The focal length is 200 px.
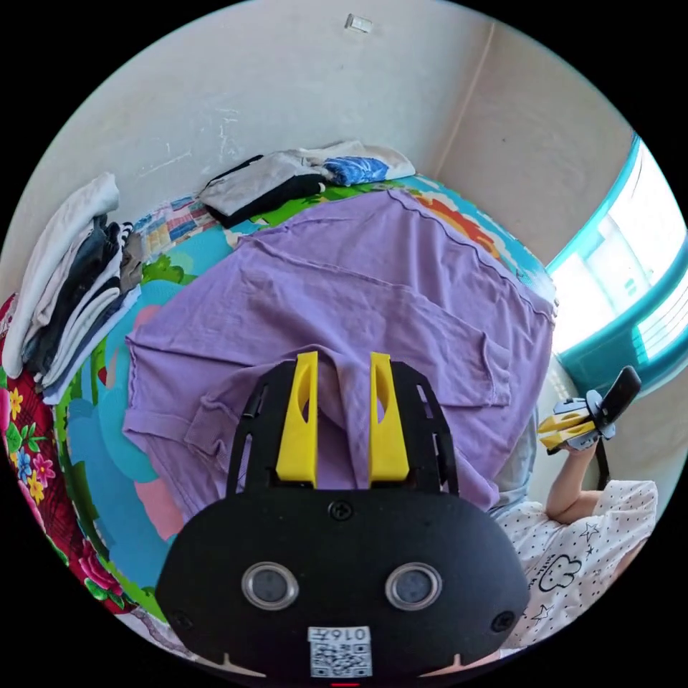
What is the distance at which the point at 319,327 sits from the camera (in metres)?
0.25

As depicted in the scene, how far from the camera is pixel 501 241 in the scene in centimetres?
46.0

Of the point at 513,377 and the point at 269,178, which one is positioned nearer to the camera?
the point at 513,377

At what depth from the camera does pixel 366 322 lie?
0.906ft

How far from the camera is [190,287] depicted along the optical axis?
0.25 m

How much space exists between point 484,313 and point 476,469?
0.26 meters

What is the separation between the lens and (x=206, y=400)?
0.19 meters

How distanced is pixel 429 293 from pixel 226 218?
1.477ft

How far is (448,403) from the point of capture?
0.24 metres

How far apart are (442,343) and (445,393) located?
7.1 cm

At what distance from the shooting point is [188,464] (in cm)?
17.4

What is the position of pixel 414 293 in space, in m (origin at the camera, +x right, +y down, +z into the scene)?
(0.106, -0.087, 0.294)

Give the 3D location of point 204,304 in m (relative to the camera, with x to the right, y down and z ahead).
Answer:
(-0.217, -0.070, 0.261)

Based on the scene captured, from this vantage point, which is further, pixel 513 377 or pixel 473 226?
pixel 473 226

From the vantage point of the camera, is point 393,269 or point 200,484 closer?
point 200,484

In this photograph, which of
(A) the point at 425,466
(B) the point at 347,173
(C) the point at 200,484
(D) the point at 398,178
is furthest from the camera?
(D) the point at 398,178

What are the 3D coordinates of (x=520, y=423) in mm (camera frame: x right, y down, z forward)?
(295, 125, 250)

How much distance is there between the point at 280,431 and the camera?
0.07m

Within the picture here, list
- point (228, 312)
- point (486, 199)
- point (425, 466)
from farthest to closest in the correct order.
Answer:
point (486, 199), point (228, 312), point (425, 466)

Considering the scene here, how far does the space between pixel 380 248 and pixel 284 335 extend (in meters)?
0.25

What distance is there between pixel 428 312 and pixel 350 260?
15.8 centimetres

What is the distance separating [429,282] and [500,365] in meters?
0.18

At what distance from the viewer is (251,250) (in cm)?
30.8
